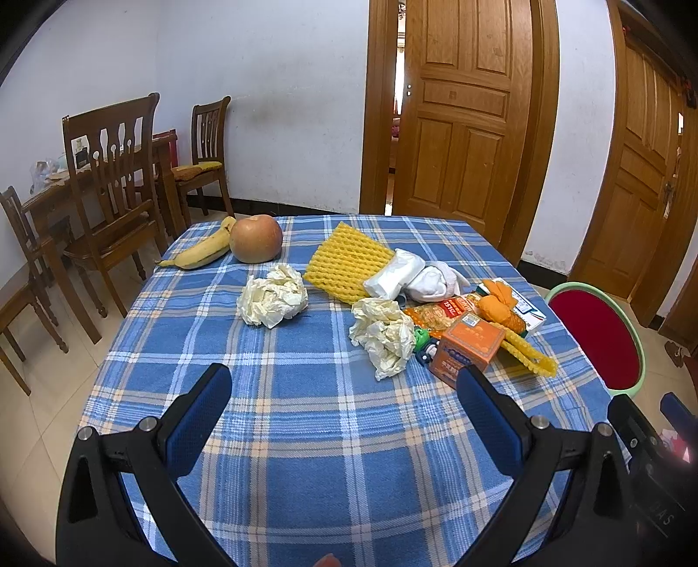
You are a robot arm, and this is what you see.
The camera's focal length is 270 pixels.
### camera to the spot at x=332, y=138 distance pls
1343 millimetres

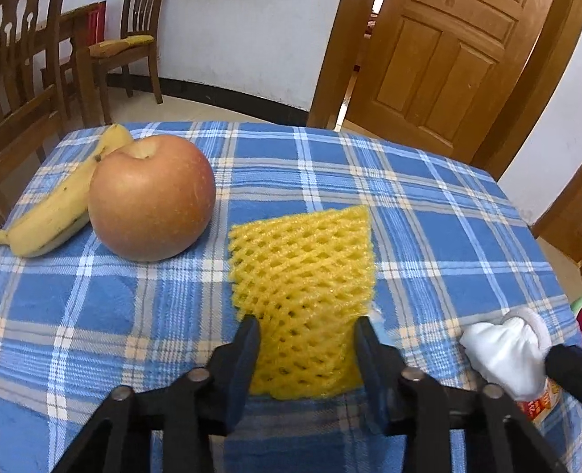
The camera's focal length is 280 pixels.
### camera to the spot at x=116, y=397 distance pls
60 millimetres

